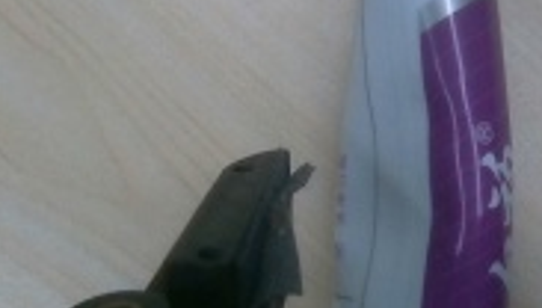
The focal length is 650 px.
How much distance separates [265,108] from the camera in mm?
144

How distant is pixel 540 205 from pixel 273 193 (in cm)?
7.2

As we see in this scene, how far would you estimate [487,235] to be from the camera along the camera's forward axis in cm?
10.6

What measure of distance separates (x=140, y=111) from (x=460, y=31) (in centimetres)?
7.3

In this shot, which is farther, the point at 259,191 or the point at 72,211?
the point at 72,211

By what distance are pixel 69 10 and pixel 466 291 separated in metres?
0.106

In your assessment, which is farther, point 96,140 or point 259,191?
point 96,140

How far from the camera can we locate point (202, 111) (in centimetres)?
14.6

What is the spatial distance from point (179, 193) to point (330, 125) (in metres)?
0.036

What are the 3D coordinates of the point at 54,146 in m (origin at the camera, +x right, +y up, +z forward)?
(-0.046, 0.002, 0.149)

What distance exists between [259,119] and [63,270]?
0.053 metres

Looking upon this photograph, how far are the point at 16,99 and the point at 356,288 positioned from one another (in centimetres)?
8.6

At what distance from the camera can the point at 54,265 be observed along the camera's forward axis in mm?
146

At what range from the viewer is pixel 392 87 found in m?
0.117

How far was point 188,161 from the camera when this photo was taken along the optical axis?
0.145 m

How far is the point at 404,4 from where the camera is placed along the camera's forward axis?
11.5 centimetres

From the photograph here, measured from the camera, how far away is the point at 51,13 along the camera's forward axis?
15.2 cm

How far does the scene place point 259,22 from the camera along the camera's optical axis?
0.146 meters

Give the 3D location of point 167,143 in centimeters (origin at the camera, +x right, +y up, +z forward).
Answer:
(-2.2, 0.2, 14.6)

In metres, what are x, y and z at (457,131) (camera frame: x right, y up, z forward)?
(0.032, 0.004, 0.108)
